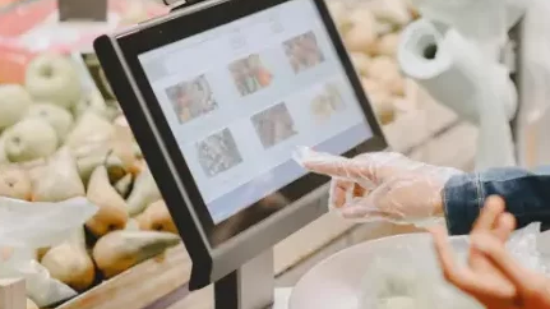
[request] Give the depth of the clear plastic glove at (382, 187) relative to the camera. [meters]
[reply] 1.81
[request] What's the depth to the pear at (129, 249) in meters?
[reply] 2.06
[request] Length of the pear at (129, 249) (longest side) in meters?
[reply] 0.11
